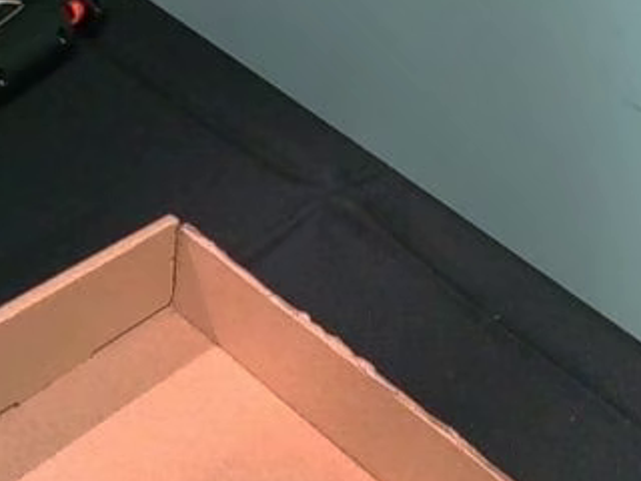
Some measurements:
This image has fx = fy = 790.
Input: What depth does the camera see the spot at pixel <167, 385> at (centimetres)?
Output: 25.6
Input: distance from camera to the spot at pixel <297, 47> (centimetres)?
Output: 75.1
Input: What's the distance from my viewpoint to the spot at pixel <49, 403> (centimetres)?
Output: 24.1
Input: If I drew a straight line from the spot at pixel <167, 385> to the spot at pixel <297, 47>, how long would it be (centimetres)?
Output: 54.4
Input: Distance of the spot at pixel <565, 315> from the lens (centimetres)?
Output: 32.2
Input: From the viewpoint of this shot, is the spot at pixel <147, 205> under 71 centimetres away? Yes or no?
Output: yes
